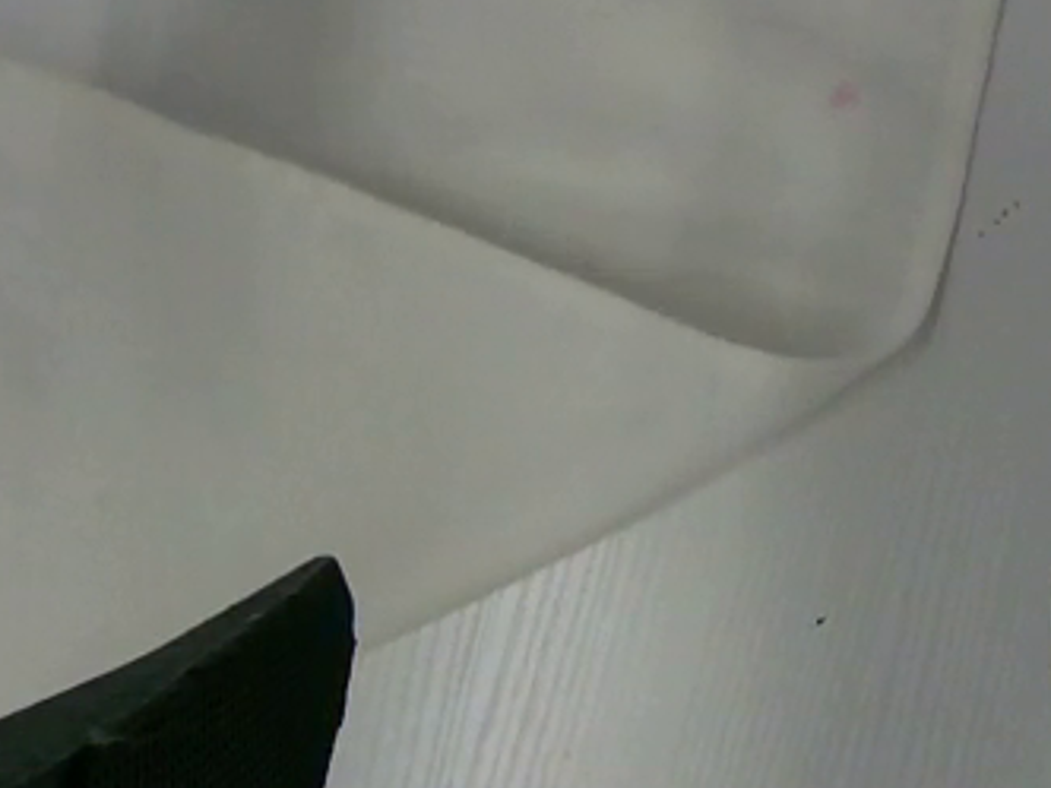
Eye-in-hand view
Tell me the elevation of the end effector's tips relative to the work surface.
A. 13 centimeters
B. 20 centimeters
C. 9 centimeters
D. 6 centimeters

B

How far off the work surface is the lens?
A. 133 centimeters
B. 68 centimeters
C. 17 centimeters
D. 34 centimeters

D

